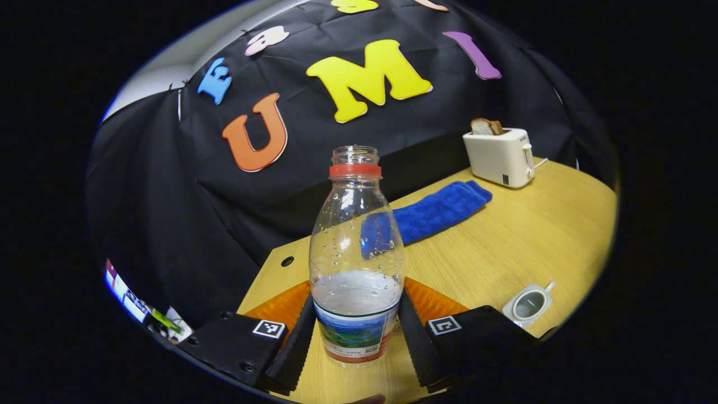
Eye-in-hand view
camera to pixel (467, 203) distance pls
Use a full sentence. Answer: In this image, the depth of pixel (467, 203) is roughly 34.8 cm.
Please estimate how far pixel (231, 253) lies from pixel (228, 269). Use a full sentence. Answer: Measured point to point, pixel (231, 253) and pixel (228, 269) are 8.2 cm apart.
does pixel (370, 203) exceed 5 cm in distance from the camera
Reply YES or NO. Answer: YES
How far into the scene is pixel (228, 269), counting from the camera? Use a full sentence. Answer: Pixel (228, 269) appears at a camera distance of 58.6 cm.
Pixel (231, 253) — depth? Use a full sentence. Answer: The distance between the lens and pixel (231, 253) is 62.3 cm.
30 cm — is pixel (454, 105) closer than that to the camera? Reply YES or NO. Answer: NO
